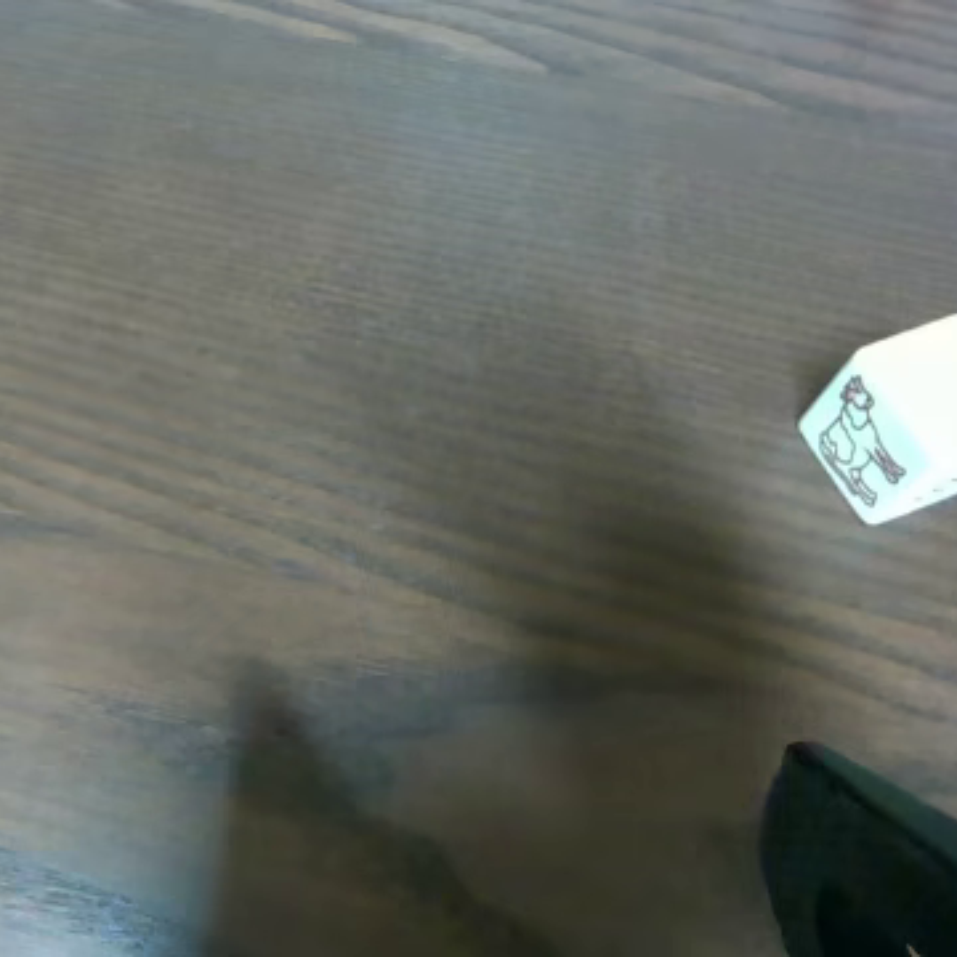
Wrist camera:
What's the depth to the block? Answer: 173 millimeters
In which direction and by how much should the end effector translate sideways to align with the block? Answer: right 115 millimeters
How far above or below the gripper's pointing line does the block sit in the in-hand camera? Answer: up 9 millimeters
